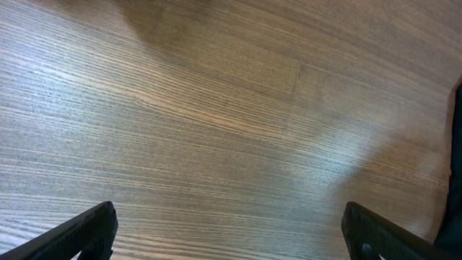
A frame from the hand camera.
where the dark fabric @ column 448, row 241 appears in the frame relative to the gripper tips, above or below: below
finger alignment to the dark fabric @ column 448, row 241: 32 centimeters right and 23 centimeters down
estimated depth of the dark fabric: 35 centimeters
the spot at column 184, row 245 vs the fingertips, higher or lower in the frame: lower
